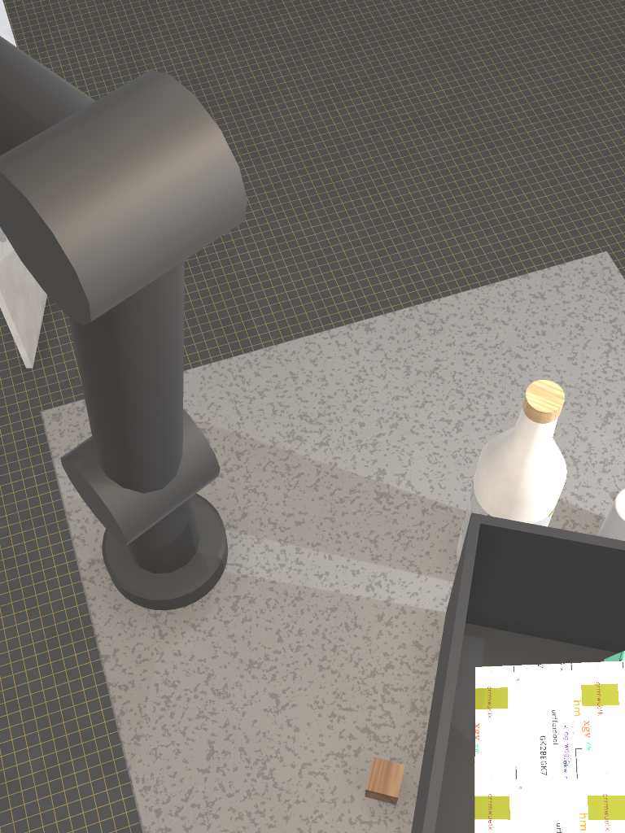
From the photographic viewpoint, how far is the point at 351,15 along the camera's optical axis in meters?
2.842

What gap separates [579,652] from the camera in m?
1.030

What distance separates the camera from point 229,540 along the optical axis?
110.0 centimetres

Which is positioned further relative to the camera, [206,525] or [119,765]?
[119,765]

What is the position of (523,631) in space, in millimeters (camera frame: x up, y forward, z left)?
(-207, 1035, -204)

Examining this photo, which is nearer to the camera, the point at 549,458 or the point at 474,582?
the point at 549,458

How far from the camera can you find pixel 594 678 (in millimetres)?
836

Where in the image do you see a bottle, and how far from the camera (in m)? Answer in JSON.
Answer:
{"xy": [522, 464], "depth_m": 0.885}

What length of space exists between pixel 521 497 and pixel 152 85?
50.2cm

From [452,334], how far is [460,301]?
0.049m

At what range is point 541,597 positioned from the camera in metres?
0.959

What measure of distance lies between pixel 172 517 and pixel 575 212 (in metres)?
1.771

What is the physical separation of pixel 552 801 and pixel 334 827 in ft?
0.780

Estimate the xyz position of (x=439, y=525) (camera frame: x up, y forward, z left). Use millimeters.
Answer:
(-112, 1106, -131)

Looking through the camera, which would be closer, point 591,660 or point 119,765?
point 591,660

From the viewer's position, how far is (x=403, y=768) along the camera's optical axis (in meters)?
0.950

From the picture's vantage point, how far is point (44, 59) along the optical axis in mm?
2767

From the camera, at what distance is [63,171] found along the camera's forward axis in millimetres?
512
